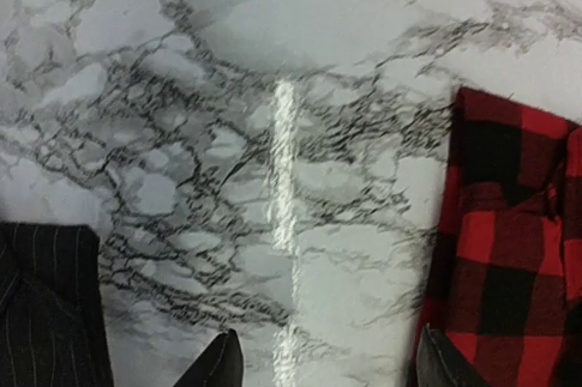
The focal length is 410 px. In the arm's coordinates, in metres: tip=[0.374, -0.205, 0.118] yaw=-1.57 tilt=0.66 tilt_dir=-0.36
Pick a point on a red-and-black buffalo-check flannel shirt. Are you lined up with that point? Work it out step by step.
Red-and-black buffalo-check flannel shirt: at (541, 191)
Where the gripper would land if it went straight down: (275, 285)
Error right in the image: about 0.158 m
Error up in the image: about 0.044 m
Image right, in the arm's axes = (cos(yaw), sin(yaw)) = (cos(-1.57), sin(-1.57)) = (0.001, -1.000)
Image up, in the arm's axes = (-sin(yaw), cos(yaw)) = (1.000, 0.001)
Move = error right * image right + error up * image up = 0.158 * (0.001, -1.000) + 0.044 * (1.000, 0.001) = (0.044, -0.158) m
New position = tip + move = (0.374, -0.205) + (0.044, -0.158) = (0.418, -0.363) m
Length of the move = sqrt(0.044^2 + (-0.158)^2) = 0.164 m
Lined up (within 0.02 m)? 0.164 >= 0.02, so no
